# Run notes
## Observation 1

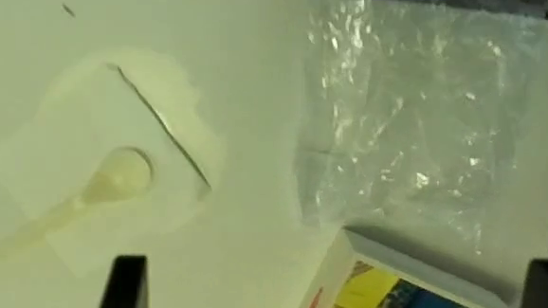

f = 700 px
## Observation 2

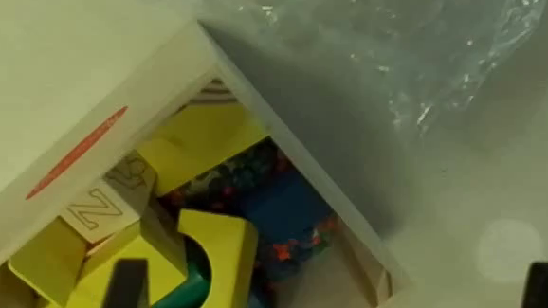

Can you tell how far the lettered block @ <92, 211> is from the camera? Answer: 26.9 centimeters
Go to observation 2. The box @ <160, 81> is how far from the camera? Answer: 25.6 centimeters
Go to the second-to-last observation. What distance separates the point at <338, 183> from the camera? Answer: 51.8 centimeters
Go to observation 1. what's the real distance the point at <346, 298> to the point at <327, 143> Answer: 11.6 centimeters
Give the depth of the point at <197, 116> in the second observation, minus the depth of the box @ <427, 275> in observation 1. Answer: -22.0 centimeters
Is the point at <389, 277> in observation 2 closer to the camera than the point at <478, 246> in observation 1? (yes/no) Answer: yes
